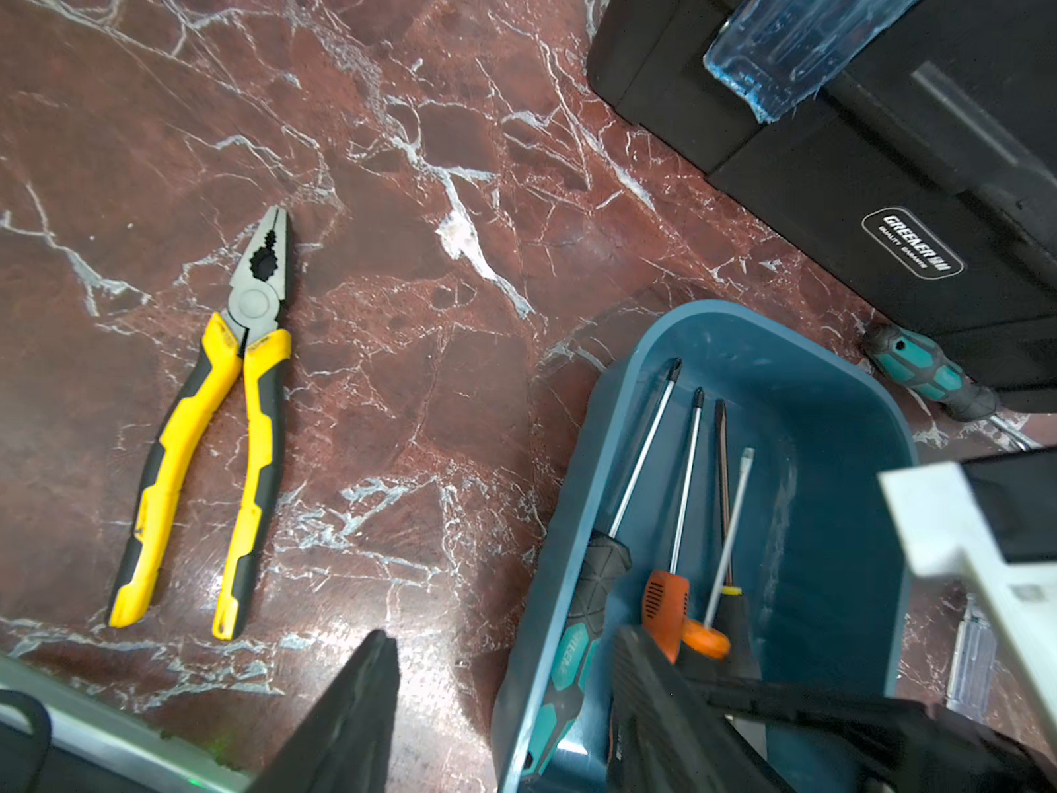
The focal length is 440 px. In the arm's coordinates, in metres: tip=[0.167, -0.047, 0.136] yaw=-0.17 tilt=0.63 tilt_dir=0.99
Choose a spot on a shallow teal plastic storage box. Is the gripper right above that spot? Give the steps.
Shallow teal plastic storage box: at (820, 573)
Where the gripper would land: (432, 531)
Error right in the picture ≈ 0.204 m
Error up in the picture ≈ -0.026 m
Picture right, in the arm's axes = (cos(yaw), sin(yaw)) = (cos(-0.17), sin(-0.17)) = (0.986, -0.169)
Picture up, in the arm's axes = (-sin(yaw), cos(yaw)) = (0.169, 0.986)
Move = error right × picture right + error up × picture up = 0.204 × (0.986, -0.169) + (-0.026) × (0.169, 0.986) = (0.197, -0.060) m
Target = tip + move = (0.167, -0.047) + (0.197, -0.060) = (0.364, -0.107) m
Length of the move = √(0.197² + (-0.060)²) = 0.206 m
Lined up (within 0.02 m)? 0.206 ≥ 0.02, so no
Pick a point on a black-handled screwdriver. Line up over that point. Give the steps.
Black-handled screwdriver: at (605, 563)
Where the gripper would land: (432, 531)
Error right in the picture ≈ 0.079 m
Error up in the picture ≈ -0.014 m
Picture right, in the arm's axes = (cos(yaw), sin(yaw)) = (cos(-0.17), sin(-0.17)) = (0.986, -0.169)
Picture up, in the arm's axes = (-sin(yaw), cos(yaw)) = (0.169, 0.986)
Move = error right × picture right + error up × picture up = 0.079 × (0.986, -0.169) + (-0.014) × (0.169, 0.986) = (0.076, -0.027) m
Target = tip + move = (0.167, -0.047) + (0.076, -0.027) = (0.243, -0.074) m
Length of the move = √(0.076² + (-0.027)²) = 0.081 m
Lined up before the move (within 0.02 m)? 0.081 ≥ 0.02, so no
